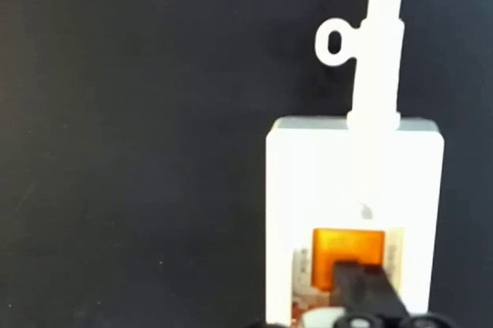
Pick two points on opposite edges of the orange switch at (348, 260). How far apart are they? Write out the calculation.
True size ~ 2.2 cm
Opposite edges: (311, 259), (384, 262)
Apparent size = sqrt((384 - 311)**2 + (262 - 259)**2) = 73 px
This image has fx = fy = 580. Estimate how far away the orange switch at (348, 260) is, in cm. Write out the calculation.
Distance from the camera = focal length * true size / apparent size = 580 * 2.2 / 73 = 17.5 cm
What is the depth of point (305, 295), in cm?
18.2
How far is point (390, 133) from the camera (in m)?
0.17
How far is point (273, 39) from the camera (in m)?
0.19
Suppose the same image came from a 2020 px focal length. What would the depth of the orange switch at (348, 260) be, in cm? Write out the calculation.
Distance from the camera = focal length * true size / apparent size = 2020 * 2.2 / 73 = 60.9 cm
